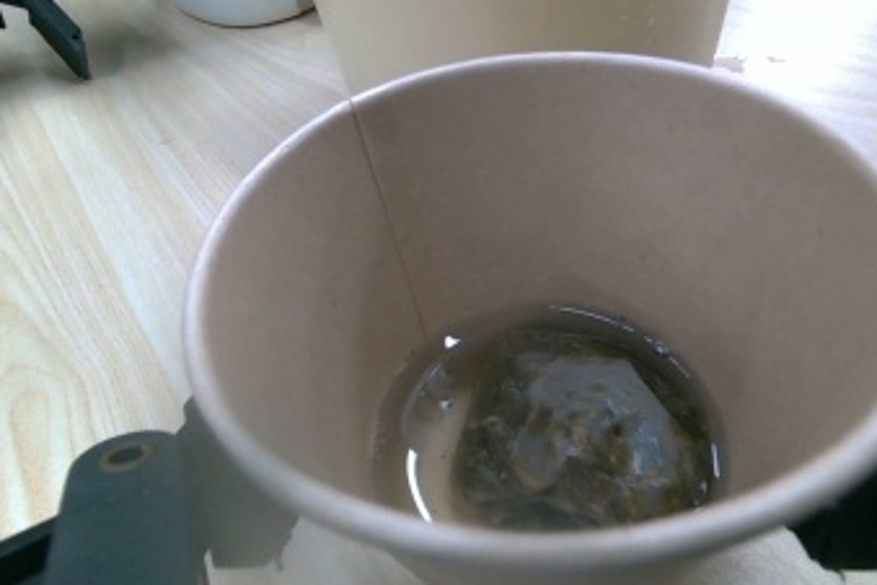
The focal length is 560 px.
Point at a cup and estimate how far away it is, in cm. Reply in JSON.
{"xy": [412, 29], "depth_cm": 16.5}
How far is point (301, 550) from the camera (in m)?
0.118
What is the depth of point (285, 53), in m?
0.305
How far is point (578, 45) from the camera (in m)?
0.154
